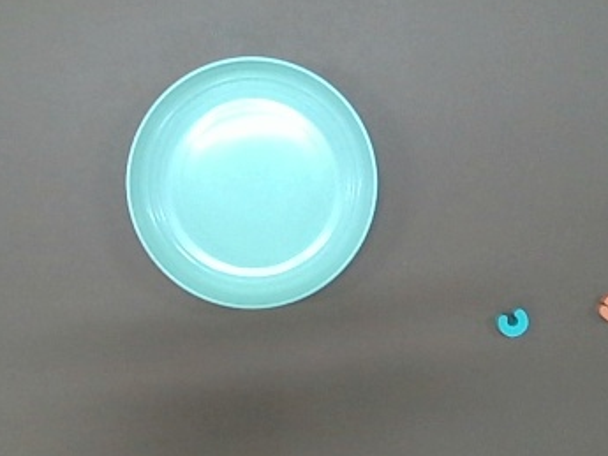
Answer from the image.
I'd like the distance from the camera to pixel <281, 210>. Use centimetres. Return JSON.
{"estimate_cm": 55.4}
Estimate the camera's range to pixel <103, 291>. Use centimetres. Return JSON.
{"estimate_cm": 56.0}
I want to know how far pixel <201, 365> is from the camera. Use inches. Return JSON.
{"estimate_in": 22.4}
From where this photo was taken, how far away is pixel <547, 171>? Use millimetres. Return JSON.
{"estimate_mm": 570}
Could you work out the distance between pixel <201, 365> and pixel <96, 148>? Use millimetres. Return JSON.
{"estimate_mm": 200}
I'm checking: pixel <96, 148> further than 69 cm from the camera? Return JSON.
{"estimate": false}
